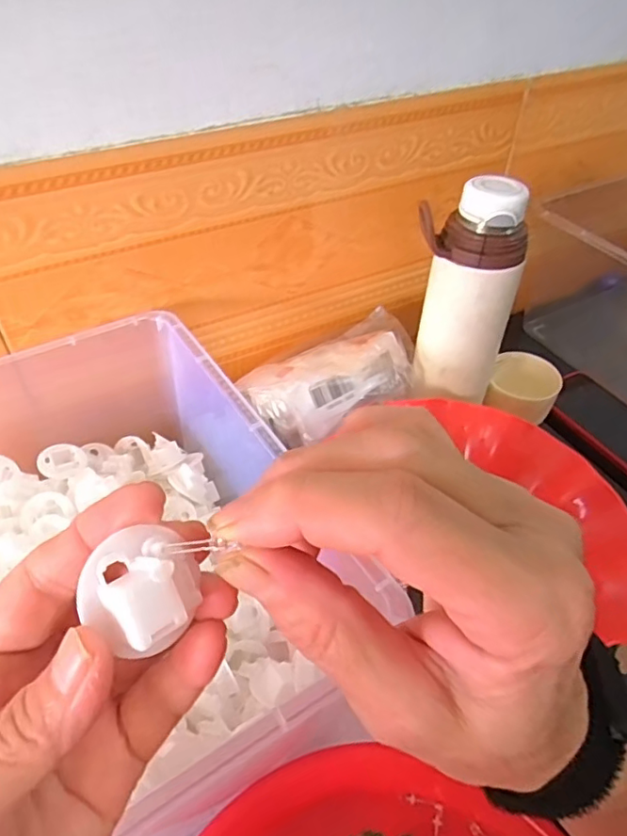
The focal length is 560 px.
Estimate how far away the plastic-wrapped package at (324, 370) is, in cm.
48.3
